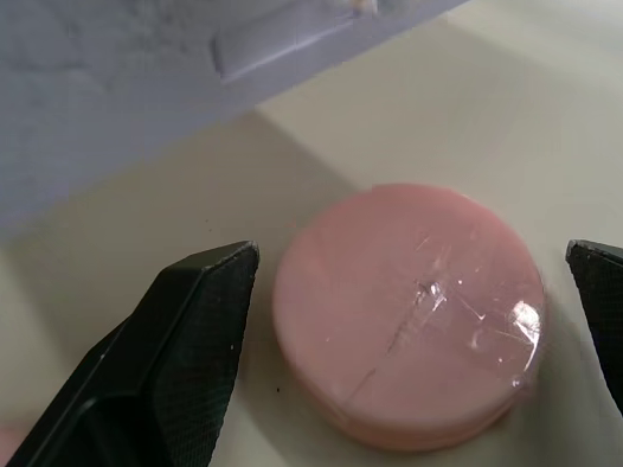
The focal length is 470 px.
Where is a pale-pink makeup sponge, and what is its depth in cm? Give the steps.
Pixel: (410, 304)
Edges: (337, 203), (488, 424)
Span in the image = √((488 - 337)² + (424 - 203)²) = 268 px
Physical span ≈ 5.1 cm
Depth = focal length · physical span / span in the image = 470 · 5.1 / 268 = 8.9 cm
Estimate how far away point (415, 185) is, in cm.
10.2
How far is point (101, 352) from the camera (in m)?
0.061
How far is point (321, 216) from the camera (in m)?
0.097
